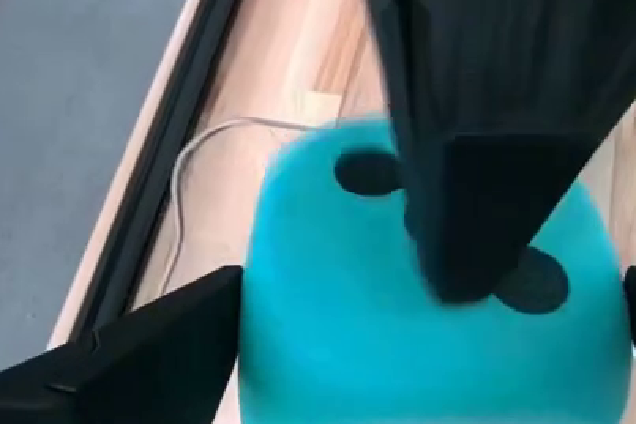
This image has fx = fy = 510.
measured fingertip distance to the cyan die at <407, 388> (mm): 23
